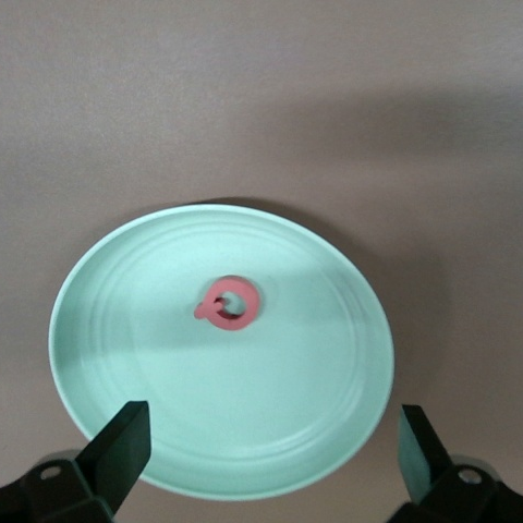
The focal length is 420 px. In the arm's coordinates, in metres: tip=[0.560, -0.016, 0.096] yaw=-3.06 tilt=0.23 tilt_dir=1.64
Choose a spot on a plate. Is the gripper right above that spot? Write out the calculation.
Plate: pixel (309, 414)
Where the gripper would land: (284, 317)
Gap right in the picture ≈ 0.014 m
Gap up in the picture ≈ -0.069 m
Picture right, in the arm's axes = (cos(yaw), sin(yaw)) = (cos(-3.06), sin(-3.06)) = (-0.997, -0.082)
Picture up, in the arm's axes = (-sin(yaw), cos(yaw)) = (0.082, -0.997)
Move = gap right × picture right + gap up × picture up = 0.014 × (-0.997, -0.082) + (-0.069) × (0.082, -0.997) = (-0.020, 0.068) m
Goal = tip + move = (0.560, -0.016) + (-0.020, 0.068) = (0.540, 0.052) m
Distance to move = √((-0.020)² + 0.068²) = 0.071 m
Lined up (within 0.02 m)? 0.071 ≥ 0.02, so no
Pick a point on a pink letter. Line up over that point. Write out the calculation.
Pink letter: pixel (230, 304)
Where the gripper would land: (284, 317)
Gap right in the picture ≈ -0.032 m
Gap up in the picture ≈ 0.011 m
Picture right, in the arm's axes = (cos(yaw), sin(yaw)) = (cos(-3.06), sin(-3.06)) = (-0.997, -0.082)
Picture up, in the arm's axes = (-sin(yaw), cos(yaw)) = (0.082, -0.997)
Move = gap right × picture right + gap up × picture up = -0.032 × (-0.997, -0.082) + 0.011 × (0.082, -0.997) = (0.033, -0.008) m
Goal = tip + move = (0.560, -0.016) + (0.033, -0.008) = (0.593, -0.024) m
Distance to move = √(0.033² + (-0.008)²) = 0.034 m
Already lined up (within 0.02 m)? 0.034 ≥ 0.02, so no
